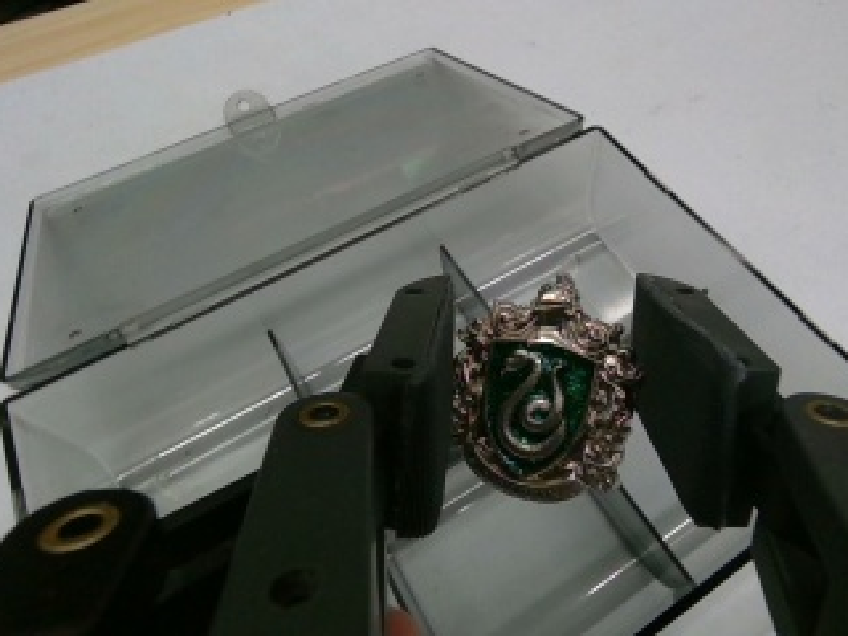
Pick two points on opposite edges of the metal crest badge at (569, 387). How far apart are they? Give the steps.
Actual span ≈ 2.7 cm
Endpoints: (458, 380), (630, 392)
Apparent span = √((630 − 458)² + (392 − 380)²) = 172 px
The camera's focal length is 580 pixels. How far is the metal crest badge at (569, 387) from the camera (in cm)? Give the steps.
Depth = focal length × actual span ÷ apparent span = 580 × 2.7 ÷ 172 = 9.1 cm
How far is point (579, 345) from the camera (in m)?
0.09
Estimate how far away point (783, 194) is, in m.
0.23
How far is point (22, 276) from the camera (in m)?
0.19
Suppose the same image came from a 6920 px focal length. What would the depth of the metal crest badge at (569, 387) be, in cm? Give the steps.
Depth = focal length × actual span ÷ apparent span = 6920 × 2.7 ÷ 172 = 108.6 cm
